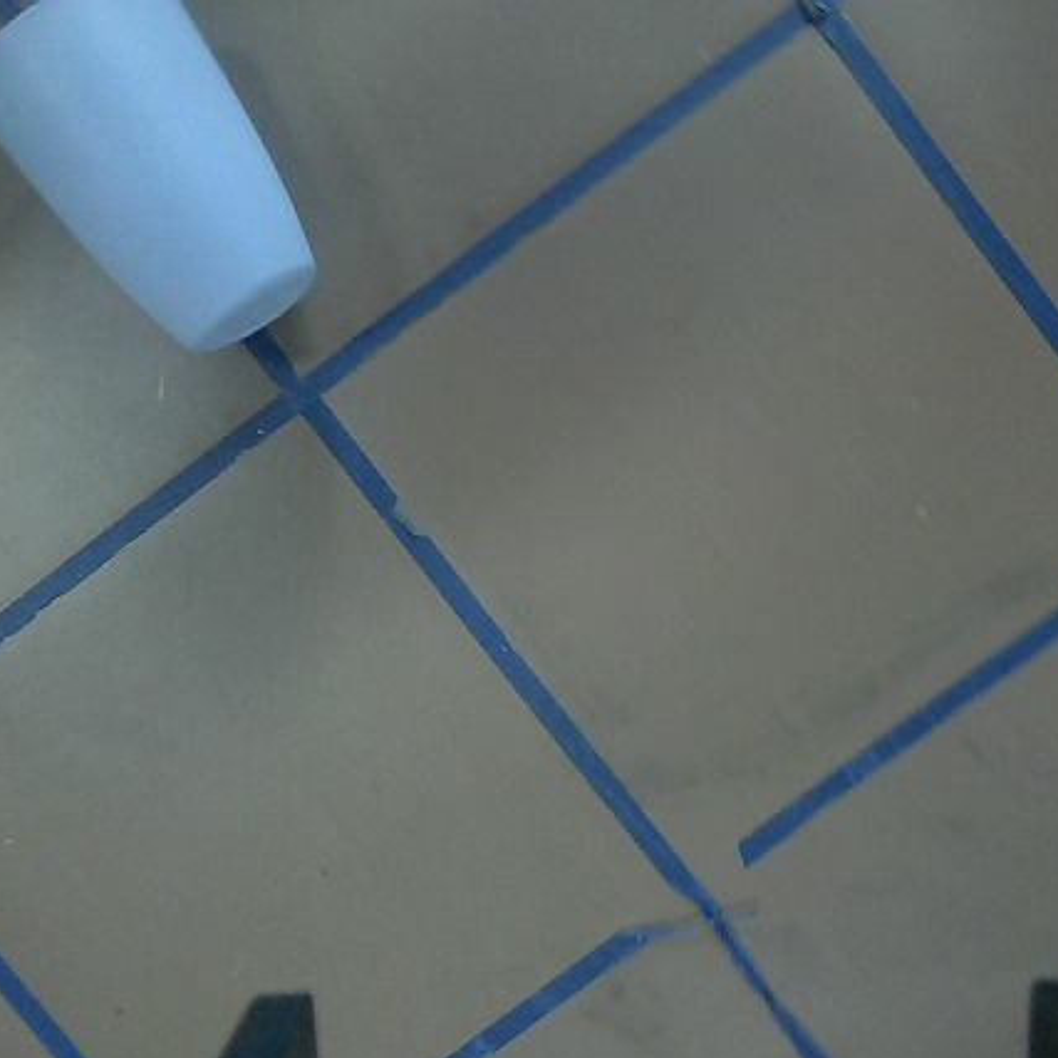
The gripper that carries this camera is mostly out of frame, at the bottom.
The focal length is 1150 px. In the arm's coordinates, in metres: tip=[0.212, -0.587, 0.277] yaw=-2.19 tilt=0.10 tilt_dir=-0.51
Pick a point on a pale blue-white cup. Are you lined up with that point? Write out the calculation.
Pale blue-white cup: pixel (110, 100)
Where the gripper would land: (627, 744)
Error right in the image ≈ -0.158 m
Error up in the image ≈ 0.217 m
Image right, in the arm's axes = (cos(yaw), sin(yaw)) = (cos(-2.19), sin(-2.19)) = (-0.580, -0.814)
Image up, in the arm's axes = (-sin(yaw), cos(yaw)) = (0.814, -0.580)
Move = error right × image right + error up × image up = -0.158 × (-0.580, -0.814) + 0.217 × (0.814, -0.580) = (0.268, 0.003) m
New position = tip + move = (0.212, -0.587) + (0.268, 0.003) = (0.480, -0.584) m
Distance to move = √(0.268² + 0.003²) = 0.268 m
Lined up (within 0.02 m)? 0.268 ≥ 0.02, so no
